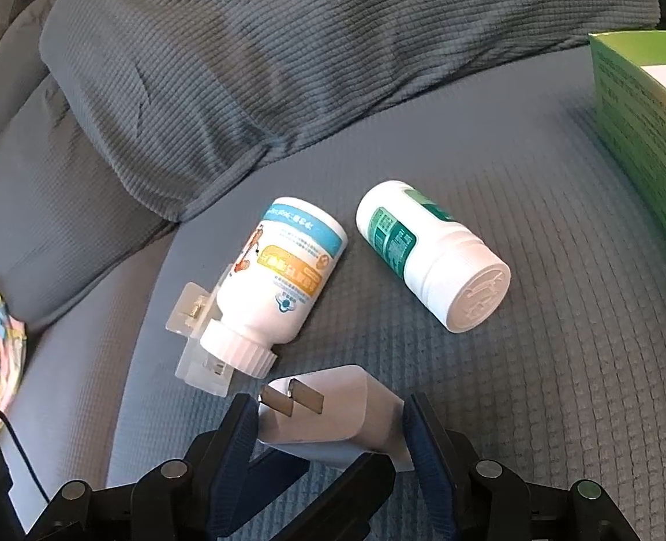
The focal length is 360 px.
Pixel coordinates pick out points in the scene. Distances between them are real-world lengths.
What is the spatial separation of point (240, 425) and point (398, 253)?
0.099 m

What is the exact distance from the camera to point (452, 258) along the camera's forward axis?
0.437 feet

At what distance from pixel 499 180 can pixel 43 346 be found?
76.2cm

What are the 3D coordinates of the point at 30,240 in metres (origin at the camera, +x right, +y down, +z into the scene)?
(-0.484, -0.065, 0.420)

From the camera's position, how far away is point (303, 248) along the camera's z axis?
0.184 metres

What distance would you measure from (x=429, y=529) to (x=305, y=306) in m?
0.125

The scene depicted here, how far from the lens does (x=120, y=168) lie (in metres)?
0.353

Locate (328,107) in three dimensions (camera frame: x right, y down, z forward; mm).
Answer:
(-4, -153, 309)

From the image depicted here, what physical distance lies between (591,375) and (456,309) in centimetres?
6.4

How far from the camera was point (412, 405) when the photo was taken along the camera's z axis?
4.04 inches

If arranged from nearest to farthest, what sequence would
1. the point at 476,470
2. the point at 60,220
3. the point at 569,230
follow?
1. the point at 476,470
2. the point at 569,230
3. the point at 60,220

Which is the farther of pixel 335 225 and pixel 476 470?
pixel 335 225

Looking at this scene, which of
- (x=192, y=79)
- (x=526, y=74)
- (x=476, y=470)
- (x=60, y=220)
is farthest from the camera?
(x=60, y=220)

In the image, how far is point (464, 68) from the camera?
0.269 metres

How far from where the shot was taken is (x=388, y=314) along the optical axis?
0.586 feet

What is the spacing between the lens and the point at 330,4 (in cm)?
22.8

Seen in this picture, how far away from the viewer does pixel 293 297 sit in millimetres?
181

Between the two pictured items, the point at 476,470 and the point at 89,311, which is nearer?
the point at 476,470

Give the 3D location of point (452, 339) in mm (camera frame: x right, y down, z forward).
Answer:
(54, 30, 153)

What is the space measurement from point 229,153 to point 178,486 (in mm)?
353

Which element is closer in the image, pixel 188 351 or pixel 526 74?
pixel 188 351

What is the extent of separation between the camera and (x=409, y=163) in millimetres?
242

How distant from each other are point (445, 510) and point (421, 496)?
0.216 feet
